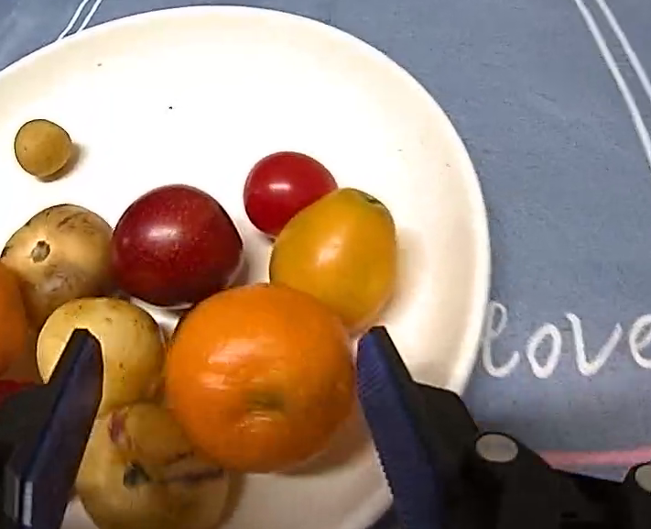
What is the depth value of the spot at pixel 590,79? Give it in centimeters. Maybe 22 cm.
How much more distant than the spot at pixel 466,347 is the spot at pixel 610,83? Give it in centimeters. About 8 cm.
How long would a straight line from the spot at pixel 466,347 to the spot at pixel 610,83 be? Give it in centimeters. I get 16 cm.
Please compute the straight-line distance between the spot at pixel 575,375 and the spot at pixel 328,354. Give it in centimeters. ~9 cm
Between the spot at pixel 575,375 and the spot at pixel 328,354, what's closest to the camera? The spot at pixel 328,354, I think.
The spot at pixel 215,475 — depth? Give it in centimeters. Depth: 13 cm.
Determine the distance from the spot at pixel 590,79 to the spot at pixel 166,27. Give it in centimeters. Just about 20 cm.
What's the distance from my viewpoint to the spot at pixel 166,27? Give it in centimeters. 24 cm or so.
